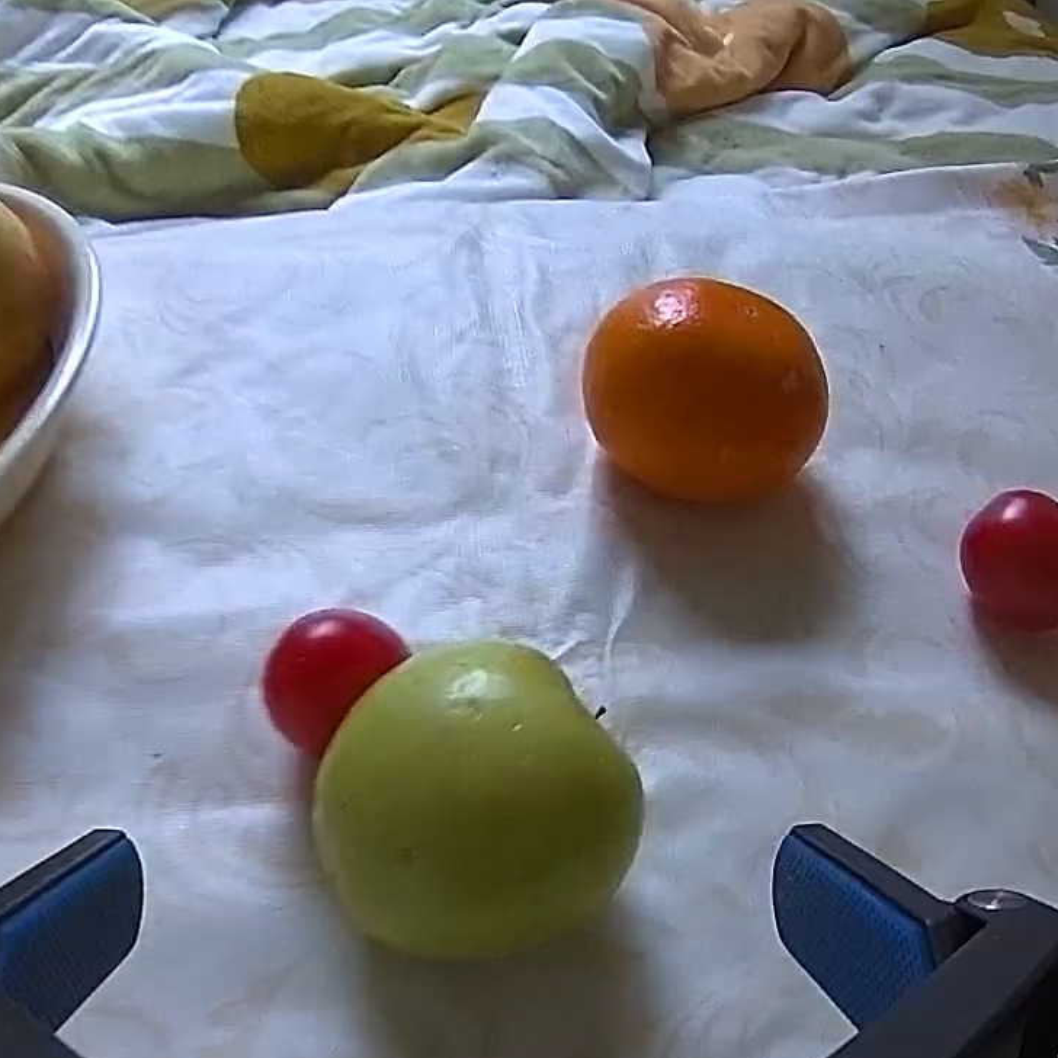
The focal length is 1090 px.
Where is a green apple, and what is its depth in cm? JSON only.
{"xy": [475, 810], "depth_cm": 15.9}
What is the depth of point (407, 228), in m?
0.329
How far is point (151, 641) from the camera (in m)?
0.230
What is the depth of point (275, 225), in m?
0.343
